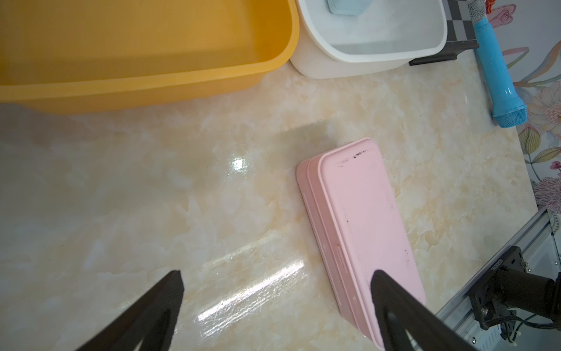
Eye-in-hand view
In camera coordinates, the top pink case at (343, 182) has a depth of 0.198 meters.
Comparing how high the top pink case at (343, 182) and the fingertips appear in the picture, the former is higher.
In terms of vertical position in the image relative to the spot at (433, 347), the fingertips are further up.
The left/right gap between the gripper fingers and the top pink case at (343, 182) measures 0.066 meters right.
